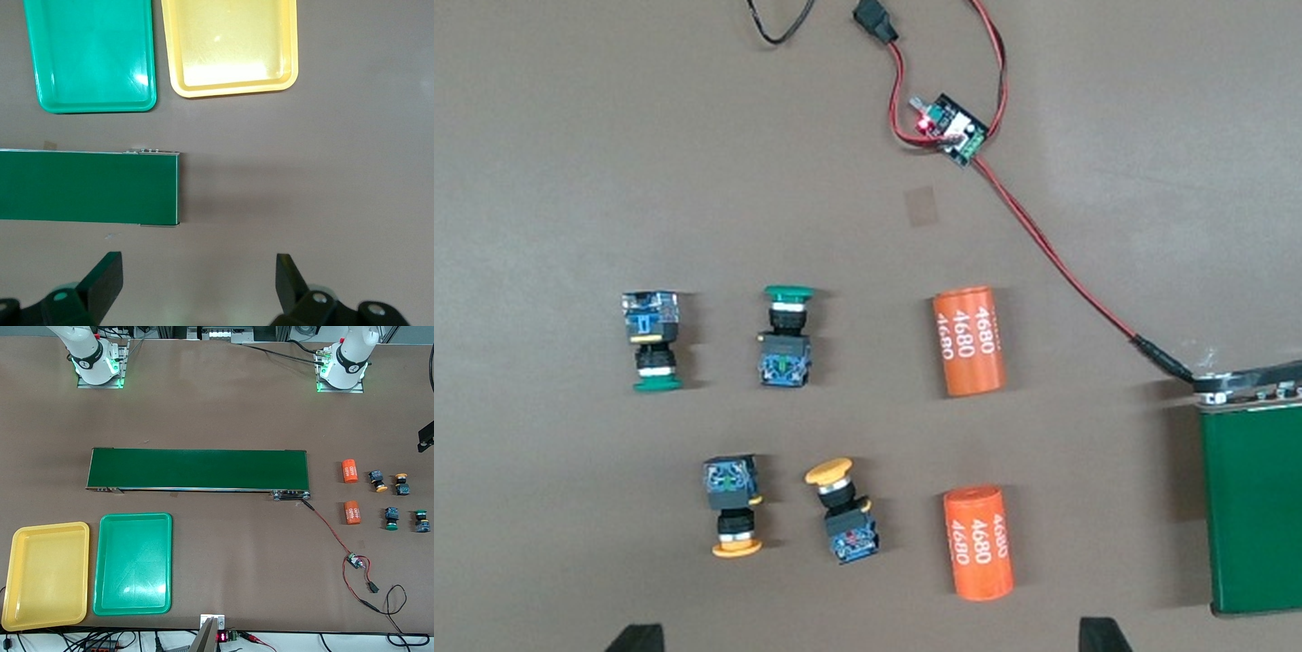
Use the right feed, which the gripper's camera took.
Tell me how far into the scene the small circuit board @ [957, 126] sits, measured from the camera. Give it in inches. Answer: ~21.7 inches
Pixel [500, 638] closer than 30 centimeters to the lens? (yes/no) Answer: No
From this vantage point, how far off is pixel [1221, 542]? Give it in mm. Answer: ~479 millimeters
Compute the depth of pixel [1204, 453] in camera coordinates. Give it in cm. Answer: ~48.7 centimeters
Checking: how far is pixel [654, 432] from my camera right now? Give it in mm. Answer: ~592 millimeters
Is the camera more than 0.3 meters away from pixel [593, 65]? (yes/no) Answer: Yes
